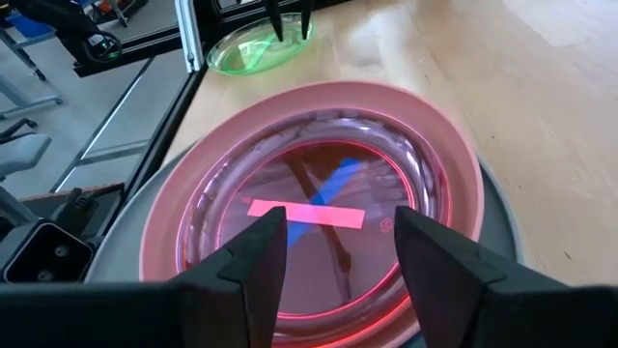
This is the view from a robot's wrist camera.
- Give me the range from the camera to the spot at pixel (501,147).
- 21.2 centimeters
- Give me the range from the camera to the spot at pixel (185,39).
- 44.6 centimeters
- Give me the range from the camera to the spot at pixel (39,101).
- 310.1 centimeters
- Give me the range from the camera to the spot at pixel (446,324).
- 7.4 centimeters
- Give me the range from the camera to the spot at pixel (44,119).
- 288.6 centimeters
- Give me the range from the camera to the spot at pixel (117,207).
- 27.6 centimeters
